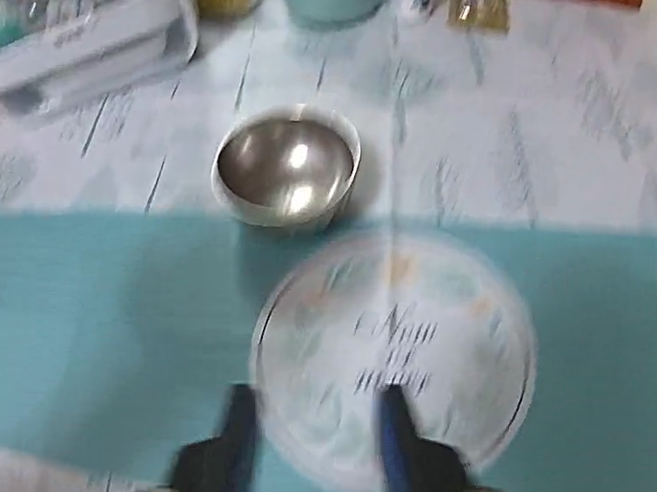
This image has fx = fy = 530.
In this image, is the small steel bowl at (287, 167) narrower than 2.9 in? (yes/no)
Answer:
no
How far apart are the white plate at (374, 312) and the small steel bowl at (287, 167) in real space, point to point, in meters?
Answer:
0.137 m
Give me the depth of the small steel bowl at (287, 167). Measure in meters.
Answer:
0.424 m
